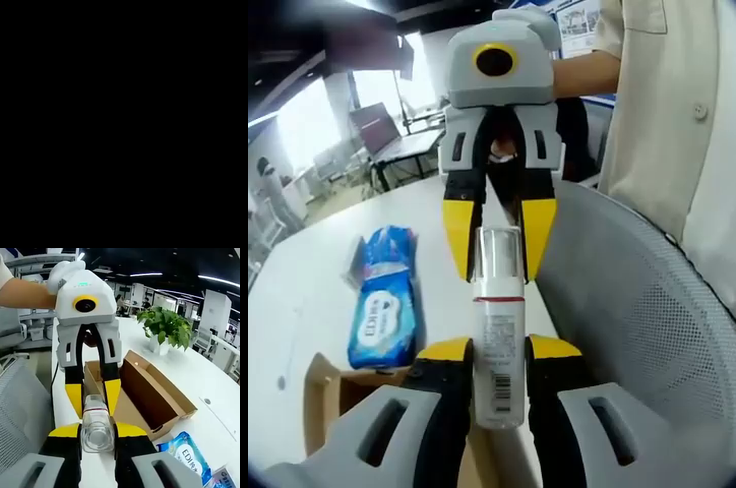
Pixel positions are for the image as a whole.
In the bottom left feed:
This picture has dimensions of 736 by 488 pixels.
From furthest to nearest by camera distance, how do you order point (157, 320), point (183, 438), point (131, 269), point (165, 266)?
1. point (131, 269)
2. point (165, 266)
3. point (157, 320)
4. point (183, 438)

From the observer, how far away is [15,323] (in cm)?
146.8

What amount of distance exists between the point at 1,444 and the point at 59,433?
18.0cm

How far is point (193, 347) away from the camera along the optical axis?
3302 mm

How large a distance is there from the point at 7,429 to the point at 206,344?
358.3cm

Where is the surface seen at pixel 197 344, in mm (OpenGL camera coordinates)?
(2097, 596, -2950)

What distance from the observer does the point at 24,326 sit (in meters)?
1.515

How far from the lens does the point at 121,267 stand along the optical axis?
14.776 feet

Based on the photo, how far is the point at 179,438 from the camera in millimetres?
271

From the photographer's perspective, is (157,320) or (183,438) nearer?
(183,438)

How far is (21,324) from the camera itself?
1538 mm

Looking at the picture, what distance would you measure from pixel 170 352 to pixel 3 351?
249.9 cm

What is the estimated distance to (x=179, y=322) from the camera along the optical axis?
674mm

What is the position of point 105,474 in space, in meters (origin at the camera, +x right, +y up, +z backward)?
(-0.018, -0.230, -0.210)

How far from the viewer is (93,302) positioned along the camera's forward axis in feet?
0.407

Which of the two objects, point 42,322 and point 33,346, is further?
point 42,322

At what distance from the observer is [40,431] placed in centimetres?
25.0

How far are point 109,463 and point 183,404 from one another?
32.1cm

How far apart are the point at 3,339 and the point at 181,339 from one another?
226.8 cm

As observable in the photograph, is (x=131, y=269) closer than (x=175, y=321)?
No

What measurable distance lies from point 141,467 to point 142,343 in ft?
3.088

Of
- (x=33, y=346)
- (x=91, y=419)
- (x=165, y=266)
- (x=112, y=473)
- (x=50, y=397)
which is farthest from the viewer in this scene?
(x=165, y=266)

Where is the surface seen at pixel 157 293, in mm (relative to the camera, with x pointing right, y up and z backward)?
(2058, 3744, -5616)
